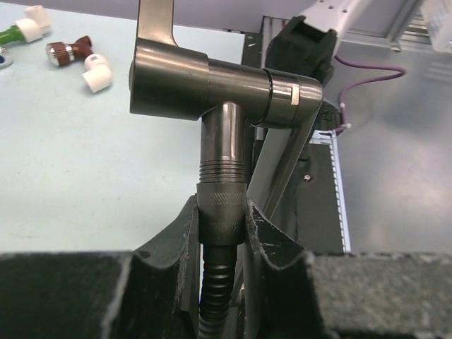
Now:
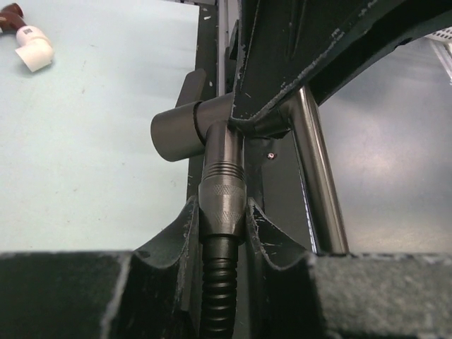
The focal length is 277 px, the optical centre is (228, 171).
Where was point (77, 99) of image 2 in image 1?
[128, 117]
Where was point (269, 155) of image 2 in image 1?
[305, 176]
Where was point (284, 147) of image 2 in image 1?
[321, 169]
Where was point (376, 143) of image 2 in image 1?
[423, 170]
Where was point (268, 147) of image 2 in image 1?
[304, 169]
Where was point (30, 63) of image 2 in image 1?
[92, 85]
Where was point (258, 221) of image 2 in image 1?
on the gripper
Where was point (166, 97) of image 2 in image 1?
hidden
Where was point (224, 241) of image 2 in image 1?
moved
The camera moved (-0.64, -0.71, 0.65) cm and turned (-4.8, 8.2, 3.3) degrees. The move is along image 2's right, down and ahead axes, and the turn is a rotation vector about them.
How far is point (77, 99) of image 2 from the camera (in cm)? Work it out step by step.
Match in image 1: (128, 117)
Lens distortion: small
Without the rotation = (128, 117) rotated by (4.8, -8.2, -3.3) degrees = (74, 96)
Disparity in x = 74 - 77 = -3 px, too small to triangulate
Depth by eye ~ 40.1 cm
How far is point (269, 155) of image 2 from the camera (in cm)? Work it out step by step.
Match in image 1: (305, 176)
Lens distortion: small
Without the rotation = (305, 176) rotated by (4.8, -8.2, -3.3) degrees = (263, 150)
Disparity in x = 263 - 269 = -6 px, too small to triangulate
Depth by eye ~ 40.1 cm
